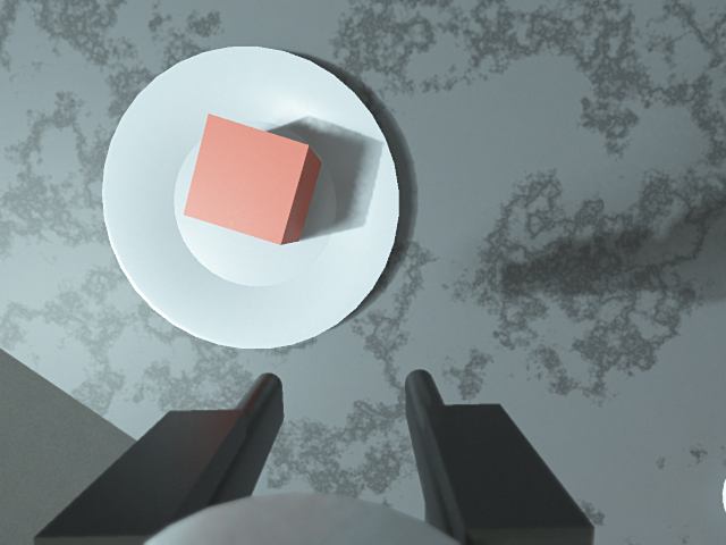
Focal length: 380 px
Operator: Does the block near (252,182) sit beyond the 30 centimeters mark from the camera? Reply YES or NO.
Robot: NO.
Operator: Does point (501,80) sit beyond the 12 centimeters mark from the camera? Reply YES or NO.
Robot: YES.
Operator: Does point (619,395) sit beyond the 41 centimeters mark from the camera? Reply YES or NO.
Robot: NO.
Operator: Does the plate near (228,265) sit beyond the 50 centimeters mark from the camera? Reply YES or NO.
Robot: NO.
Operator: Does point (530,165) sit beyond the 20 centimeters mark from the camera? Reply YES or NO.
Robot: YES.
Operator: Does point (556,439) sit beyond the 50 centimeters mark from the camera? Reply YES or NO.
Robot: NO.
